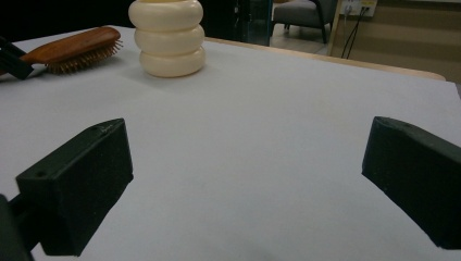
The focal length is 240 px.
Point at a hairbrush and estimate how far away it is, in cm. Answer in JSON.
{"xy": [75, 46], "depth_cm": 35.9}
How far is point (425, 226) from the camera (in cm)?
6.9
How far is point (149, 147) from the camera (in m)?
0.217
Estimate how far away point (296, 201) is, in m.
0.163
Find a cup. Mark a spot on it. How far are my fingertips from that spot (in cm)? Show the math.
Where the fingertips would meet: pixel (248, 144), depth ≈ 11.2 cm
Cup: pixel (169, 37), depth ≈ 32.0 cm
Forward = object depth − fingertip depth = 32.0 − 11.2 = 20.8 cm
Right of the fingertips ≈ -9.2 cm
Down from the fingertips ≈ -13.2 cm
Distance = √(forward² + right² + down²) = √(20.8² + (-9.2)² + (-13.2)²) = 26.3 cm
